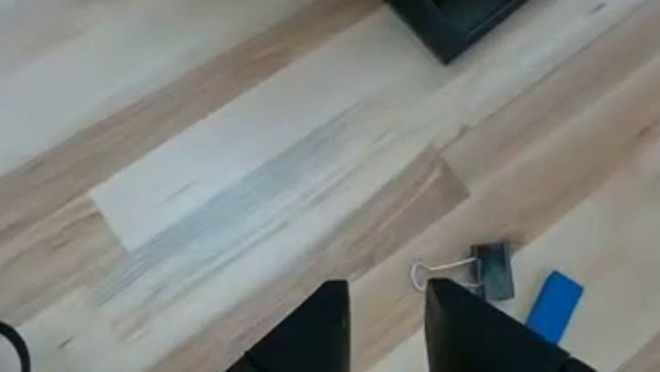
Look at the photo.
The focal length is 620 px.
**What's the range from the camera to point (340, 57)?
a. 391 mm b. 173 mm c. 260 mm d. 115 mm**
a

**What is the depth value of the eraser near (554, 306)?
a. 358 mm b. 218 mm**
a

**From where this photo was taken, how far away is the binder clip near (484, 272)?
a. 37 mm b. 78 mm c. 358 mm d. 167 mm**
c

